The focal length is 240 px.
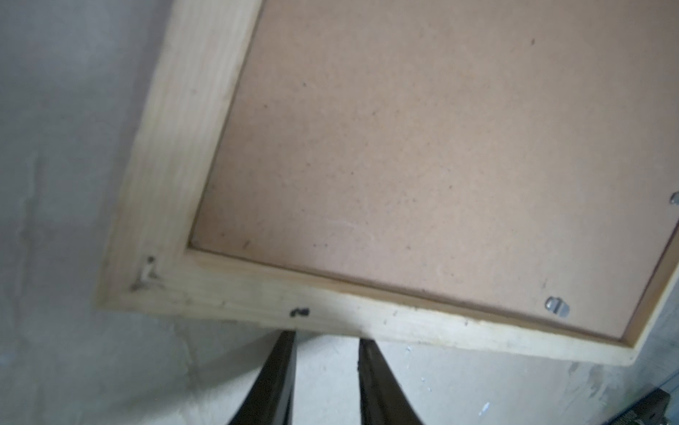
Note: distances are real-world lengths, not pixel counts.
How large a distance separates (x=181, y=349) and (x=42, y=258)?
0.046 meters

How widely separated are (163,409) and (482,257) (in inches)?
5.72

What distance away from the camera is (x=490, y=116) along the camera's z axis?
0.107 m

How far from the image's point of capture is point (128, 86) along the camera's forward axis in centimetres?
5.9

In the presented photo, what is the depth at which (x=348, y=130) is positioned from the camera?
82mm

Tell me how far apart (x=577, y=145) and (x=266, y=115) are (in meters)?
0.165

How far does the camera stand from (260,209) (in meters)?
0.077

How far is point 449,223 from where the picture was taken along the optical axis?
0.110m

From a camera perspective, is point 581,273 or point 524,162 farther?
point 581,273

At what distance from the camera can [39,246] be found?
0.059 meters

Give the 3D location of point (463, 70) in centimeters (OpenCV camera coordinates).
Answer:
(4.8, -5.2, 9.6)

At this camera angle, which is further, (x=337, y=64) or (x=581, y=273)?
(x=581, y=273)

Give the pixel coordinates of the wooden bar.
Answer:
(405, 325)

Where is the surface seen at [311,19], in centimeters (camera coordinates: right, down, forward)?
(-0.8, -5.3, 6.9)

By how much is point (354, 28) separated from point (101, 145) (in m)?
0.078

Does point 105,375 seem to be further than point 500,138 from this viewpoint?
No

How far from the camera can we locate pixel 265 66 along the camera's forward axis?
0.068 meters

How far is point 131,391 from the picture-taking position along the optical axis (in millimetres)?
78
